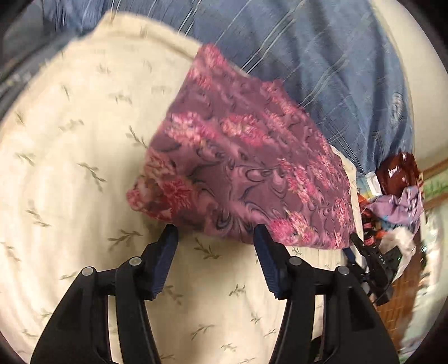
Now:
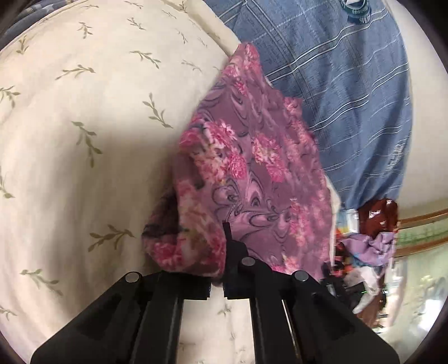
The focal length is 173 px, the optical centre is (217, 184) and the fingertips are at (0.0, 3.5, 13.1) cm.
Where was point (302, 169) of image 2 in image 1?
[291, 136]
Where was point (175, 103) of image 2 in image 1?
[153, 127]
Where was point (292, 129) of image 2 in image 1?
[273, 104]
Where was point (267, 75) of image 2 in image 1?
[242, 68]
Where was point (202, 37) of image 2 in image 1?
[167, 57]
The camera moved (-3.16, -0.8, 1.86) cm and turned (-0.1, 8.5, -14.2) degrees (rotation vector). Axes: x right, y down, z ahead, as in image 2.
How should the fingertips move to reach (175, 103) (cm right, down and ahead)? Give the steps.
Same point in image 1: (153, 127)
Lens distortion: noticeable, but triangulation still works here
With the camera's turn undone = (153, 127) rotated by (0.1, -8.5, 14.2) degrees = (140, 105)
Disparity in x = 140 − 175 = -35 px
Pixels from centre = 140 − 217 = -77 px
Depth = (focal length × move right − pixels from centre × move ahead) ÷ disparity = (173 × (-3.16) − (-77) × 1.86) ÷ (-35) = (-546.68 − (-143.22)) ÷ (-35) = -403.46 ÷ (-35) = 11.5 cm
Right of the camera ≈ -3.1 cm
Down from the camera ≈ -6.0 cm
Offset = (right, down, depth) − fingertips = (-3.1, -6.0, 11.5) − (0.0, 3.5, 13.1) = (-3.1, -9.5, -1.6) cm
Would closing now pinch that exact spot? no
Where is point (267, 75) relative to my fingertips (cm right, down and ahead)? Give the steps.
Same point in image 1: (242, 68)
Lens distortion: noticeable, but triangulation still works here
With the camera's turn undone = (242, 68) rotated by (0.1, -8.5, 14.2) degrees = (243, 76)
Disparity in x = 243 − 267 = -24 px
Pixels from centre = 243 − 217 = 26 px
Depth = (focal length × move right − pixels from centre × move ahead) ÷ disparity = (173 × (-3.16) − 26 × 1.86) ÷ (-24) = (-546.68 − 48.36) ÷ (-24) = -595.04 ÷ (-24) = 24.8 cm
Right of the camera ≈ 8.8 cm
Down from the camera ≈ -19.1 cm
Offset = (right, down, depth) − fingertips = (8.8, -19.1, 24.8) − (0.0, 3.5, 13.1) = (8.8, -22.6, 11.7) cm
Would closing now pinch that exact spot? no
